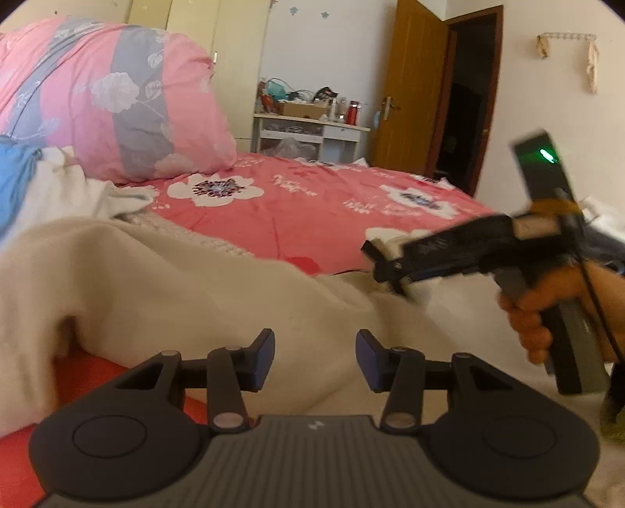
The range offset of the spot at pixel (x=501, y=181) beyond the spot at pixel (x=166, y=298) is 1336 mm.
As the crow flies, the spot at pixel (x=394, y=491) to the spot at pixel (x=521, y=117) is 2016 mm.
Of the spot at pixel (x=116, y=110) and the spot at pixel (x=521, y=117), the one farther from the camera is the spot at pixel (x=521, y=117).
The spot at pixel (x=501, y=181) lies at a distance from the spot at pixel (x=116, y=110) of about 1981 mm.
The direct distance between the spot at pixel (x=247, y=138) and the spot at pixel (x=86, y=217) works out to 1804 mm.
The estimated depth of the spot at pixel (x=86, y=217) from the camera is 213 mm.
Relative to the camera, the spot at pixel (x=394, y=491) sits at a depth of 38 mm.
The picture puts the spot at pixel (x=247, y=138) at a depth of 1802 mm.
